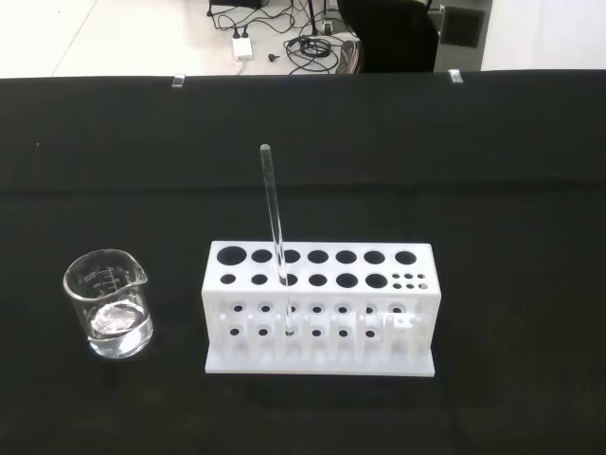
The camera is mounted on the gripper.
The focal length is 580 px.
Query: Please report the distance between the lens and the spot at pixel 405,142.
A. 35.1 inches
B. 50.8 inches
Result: A
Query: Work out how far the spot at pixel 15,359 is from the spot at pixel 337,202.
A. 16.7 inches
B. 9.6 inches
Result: A
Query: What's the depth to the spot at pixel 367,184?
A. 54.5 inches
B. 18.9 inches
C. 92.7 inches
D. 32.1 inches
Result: D
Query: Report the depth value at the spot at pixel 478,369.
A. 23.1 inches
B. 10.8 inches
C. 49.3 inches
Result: A
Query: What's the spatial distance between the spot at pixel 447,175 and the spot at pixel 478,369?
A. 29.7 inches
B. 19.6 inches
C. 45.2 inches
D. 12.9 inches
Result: D
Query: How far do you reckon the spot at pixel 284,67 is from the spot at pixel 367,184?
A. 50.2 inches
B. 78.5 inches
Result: B
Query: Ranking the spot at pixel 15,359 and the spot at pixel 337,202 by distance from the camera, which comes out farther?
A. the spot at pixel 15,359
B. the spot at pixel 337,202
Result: B
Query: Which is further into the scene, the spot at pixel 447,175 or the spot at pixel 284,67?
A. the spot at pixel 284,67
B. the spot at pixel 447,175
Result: A
